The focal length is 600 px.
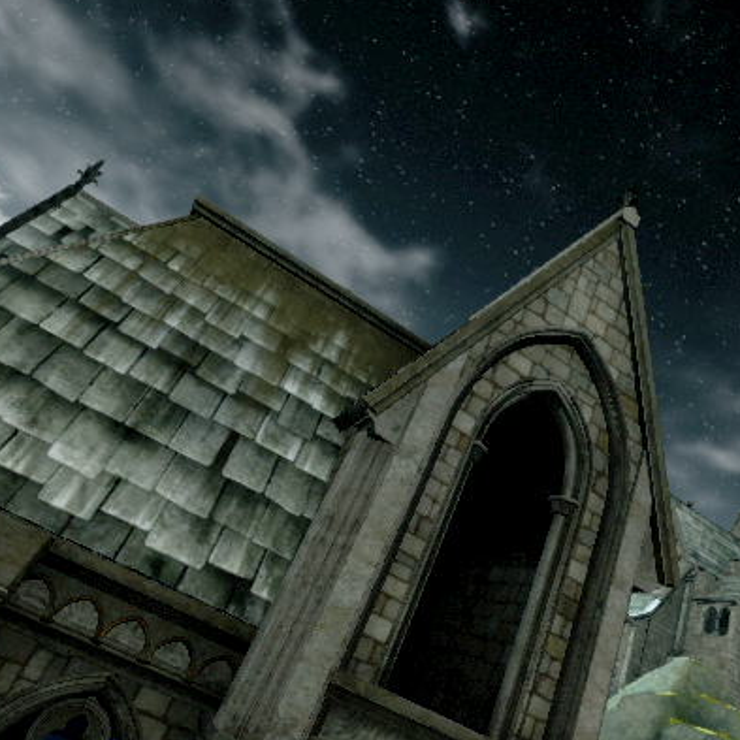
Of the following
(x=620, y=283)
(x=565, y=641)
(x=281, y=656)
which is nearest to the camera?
(x=281, y=656)

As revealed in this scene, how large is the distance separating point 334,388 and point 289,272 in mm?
2735

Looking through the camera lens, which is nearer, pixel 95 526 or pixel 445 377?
pixel 95 526

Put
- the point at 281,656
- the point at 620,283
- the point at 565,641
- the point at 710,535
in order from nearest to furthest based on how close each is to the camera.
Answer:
the point at 281,656 < the point at 565,641 < the point at 620,283 < the point at 710,535

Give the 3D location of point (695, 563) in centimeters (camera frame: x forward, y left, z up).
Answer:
(3796, -2162, -1285)

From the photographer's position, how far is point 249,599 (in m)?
7.70

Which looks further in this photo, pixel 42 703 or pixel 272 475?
pixel 272 475

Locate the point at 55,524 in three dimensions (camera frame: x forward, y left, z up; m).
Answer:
(7.19, 3.49, -1.74)

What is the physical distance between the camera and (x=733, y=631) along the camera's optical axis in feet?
112

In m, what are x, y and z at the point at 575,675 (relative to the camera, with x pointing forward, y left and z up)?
(7.76, -2.74, -4.04)

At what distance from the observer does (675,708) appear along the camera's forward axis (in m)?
25.8

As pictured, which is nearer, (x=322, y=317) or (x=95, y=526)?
(x=95, y=526)

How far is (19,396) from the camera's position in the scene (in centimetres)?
788

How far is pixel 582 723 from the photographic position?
749cm

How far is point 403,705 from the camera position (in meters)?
6.88

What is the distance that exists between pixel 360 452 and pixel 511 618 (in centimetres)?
445

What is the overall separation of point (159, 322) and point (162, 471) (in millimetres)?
2558

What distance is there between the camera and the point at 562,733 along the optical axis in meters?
7.47

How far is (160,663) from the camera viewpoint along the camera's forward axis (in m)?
7.02

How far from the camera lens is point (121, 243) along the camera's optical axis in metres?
10.2

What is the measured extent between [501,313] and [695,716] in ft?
86.7

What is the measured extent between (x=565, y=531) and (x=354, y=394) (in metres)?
4.28

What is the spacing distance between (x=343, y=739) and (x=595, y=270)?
771 cm
